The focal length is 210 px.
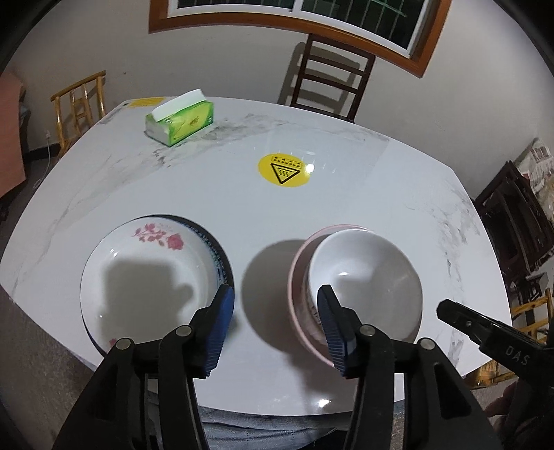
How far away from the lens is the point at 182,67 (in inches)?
31.83

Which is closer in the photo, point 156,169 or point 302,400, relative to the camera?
point 302,400

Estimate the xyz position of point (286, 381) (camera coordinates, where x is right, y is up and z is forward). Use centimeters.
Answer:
(1.2, -16.1, 19.4)

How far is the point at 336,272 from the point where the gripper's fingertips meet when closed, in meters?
0.098

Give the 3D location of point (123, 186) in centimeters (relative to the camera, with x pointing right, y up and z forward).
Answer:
(-27.1, 8.7, 30.2)

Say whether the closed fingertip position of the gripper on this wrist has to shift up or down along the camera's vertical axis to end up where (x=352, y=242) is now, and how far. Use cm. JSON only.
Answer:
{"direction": "up", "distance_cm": 2.8}

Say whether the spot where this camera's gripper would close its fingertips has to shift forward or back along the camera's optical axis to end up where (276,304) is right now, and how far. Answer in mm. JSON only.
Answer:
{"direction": "forward", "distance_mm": 113}

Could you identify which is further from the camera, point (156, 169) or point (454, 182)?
point (454, 182)

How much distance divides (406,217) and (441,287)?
6.31 inches

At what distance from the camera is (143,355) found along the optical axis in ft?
0.203

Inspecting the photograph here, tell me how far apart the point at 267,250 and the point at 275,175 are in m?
0.152

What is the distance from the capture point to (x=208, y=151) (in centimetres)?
38.0

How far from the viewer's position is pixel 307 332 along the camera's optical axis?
0.155m

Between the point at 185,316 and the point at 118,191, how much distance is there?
0.257 m

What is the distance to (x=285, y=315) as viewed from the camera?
0.237 metres

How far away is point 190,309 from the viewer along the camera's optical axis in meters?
0.212

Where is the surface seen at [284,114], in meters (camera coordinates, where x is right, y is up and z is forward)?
(0.022, 0.336, 0.525)

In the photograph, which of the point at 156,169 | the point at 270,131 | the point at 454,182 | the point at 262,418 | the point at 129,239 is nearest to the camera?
the point at 262,418

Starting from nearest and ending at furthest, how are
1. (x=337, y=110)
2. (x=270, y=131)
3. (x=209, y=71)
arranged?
(x=270, y=131) → (x=209, y=71) → (x=337, y=110)

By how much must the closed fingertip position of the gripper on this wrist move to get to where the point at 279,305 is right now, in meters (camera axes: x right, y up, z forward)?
(0.004, -0.049, 0.113)

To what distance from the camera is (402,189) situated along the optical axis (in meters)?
0.430

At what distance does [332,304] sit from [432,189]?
1.901 ft

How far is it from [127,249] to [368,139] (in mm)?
635

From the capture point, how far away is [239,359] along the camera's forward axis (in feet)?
0.659

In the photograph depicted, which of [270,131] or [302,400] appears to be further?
[270,131]

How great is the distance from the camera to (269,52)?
2.578 feet

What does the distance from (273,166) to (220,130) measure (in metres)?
0.170
